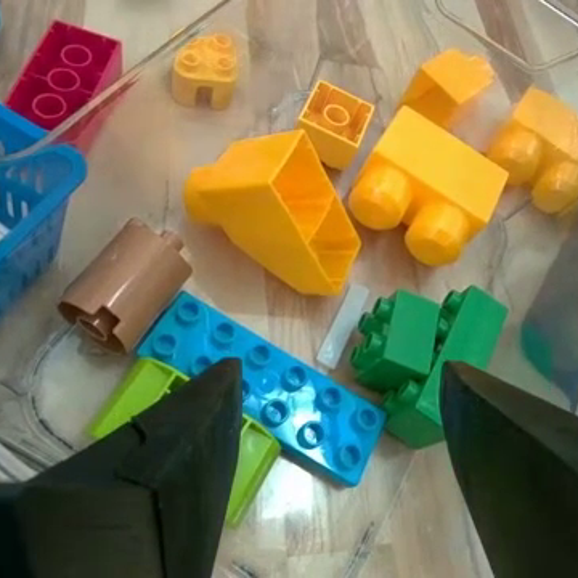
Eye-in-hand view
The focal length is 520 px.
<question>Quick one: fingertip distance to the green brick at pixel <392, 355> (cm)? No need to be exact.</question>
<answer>Approx. 9 cm</answer>
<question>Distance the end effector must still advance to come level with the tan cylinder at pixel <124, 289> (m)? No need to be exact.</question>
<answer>Approx. 0.08 m</answer>
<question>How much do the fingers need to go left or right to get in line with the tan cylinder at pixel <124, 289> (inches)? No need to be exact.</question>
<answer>3 in to the left</answer>
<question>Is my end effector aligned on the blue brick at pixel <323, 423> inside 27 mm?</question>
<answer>No</answer>
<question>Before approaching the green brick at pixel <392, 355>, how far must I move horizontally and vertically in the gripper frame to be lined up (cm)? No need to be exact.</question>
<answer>3 cm to the right, 4 cm down</answer>
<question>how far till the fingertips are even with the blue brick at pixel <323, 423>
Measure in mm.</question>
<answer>Approx. 75 mm</answer>
